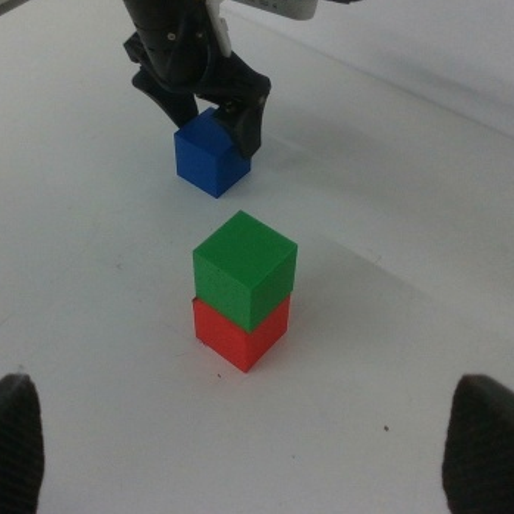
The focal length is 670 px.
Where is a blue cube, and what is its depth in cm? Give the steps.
Position in the image: (212, 167)
Edge pixels: (185, 126), (227, 188)
Span in pixels = √((227 - 185)² + (188 - 126)²) = 75 px
True span ≈ 6.6 cm
Distance = focal length × true span / span in pixels = 670 × 6.6 / 75 = 59.0 cm
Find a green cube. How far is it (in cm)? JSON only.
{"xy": [245, 258], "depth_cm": 42.7}
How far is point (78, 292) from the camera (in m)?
0.538
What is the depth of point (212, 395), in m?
0.479
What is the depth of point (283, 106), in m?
0.680
